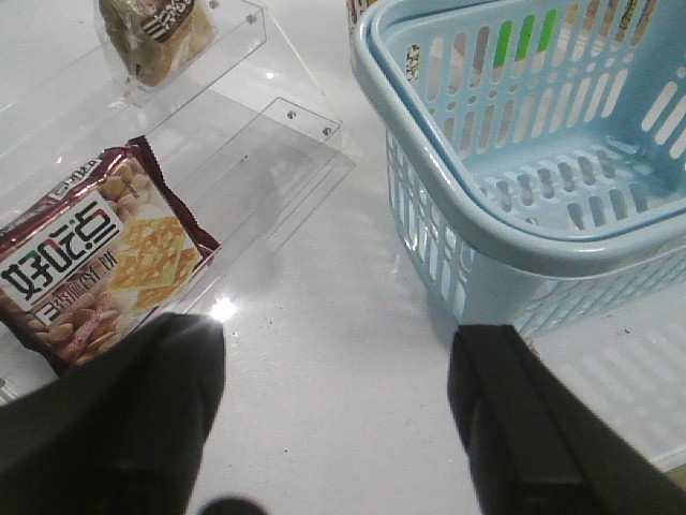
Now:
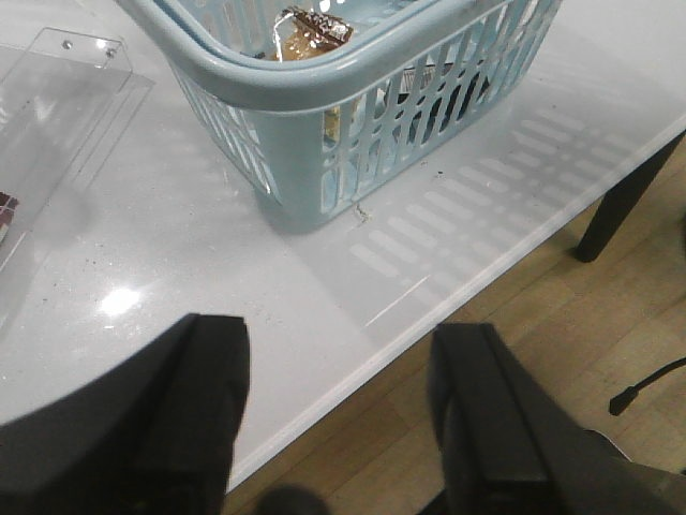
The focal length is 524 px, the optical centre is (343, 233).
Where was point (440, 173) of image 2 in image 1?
[625, 331]
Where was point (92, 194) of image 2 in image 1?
[282, 256]
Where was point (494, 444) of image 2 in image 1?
on the gripper
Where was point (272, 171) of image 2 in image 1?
[468, 295]
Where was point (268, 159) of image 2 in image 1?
[470, 286]
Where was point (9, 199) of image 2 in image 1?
[213, 241]
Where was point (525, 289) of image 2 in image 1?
hidden
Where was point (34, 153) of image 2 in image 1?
[242, 205]
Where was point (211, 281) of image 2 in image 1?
[371, 375]
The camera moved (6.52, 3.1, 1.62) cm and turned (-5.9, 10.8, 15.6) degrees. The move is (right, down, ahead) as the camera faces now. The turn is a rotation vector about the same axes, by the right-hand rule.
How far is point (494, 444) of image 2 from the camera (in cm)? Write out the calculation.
Match in image 1: it moves with the camera, so can't triangulate
Depth by eye ~ 7.9 cm
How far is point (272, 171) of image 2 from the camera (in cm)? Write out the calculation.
Match in image 1: (468, 295)
Lens distortion: small
Corrected for the turn = (468, 295) rotated by (5.9, -10.8, -15.6) degrees = (372, 219)
Parallax in x = 372 - 272 = 100 px
Pixels from centre = 372 - 343 = 29 px
Depth = (focal length * move right - pixels from centre * move ahead) / parallax = (524 * 6.52 - 29 * 1.62) / 100 = (3416.48 - 46.98) / 100 = 3369.5 / 100 = 33.7 cm
